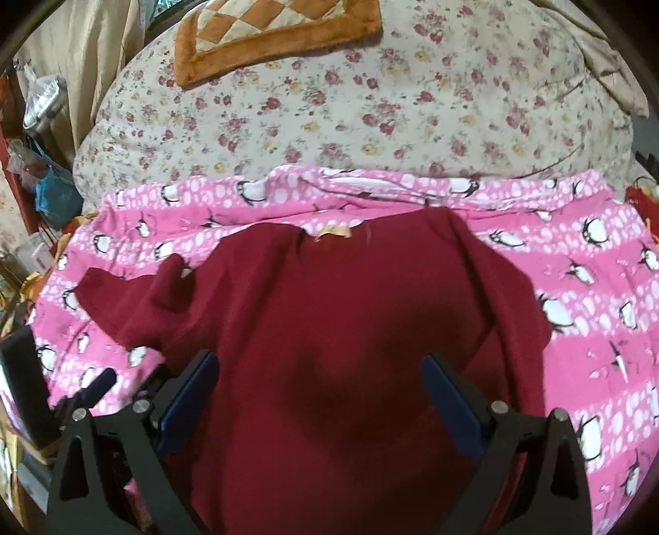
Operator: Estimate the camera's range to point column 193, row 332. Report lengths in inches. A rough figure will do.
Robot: approx. 9 inches
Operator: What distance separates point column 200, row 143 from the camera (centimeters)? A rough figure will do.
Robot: approx. 40 centimeters
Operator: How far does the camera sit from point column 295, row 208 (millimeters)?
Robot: approx. 367 millimeters
